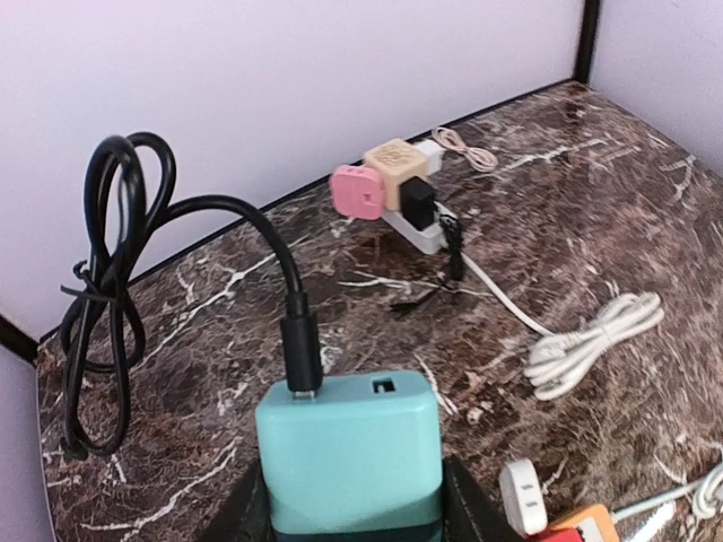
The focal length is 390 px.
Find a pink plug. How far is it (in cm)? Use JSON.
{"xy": [357, 185], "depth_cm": 41.8}
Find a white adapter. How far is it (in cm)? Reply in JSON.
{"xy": [523, 501], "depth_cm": 20.7}
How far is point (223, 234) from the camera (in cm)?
52.1
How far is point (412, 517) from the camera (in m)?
0.08
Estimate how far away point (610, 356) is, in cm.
33.1
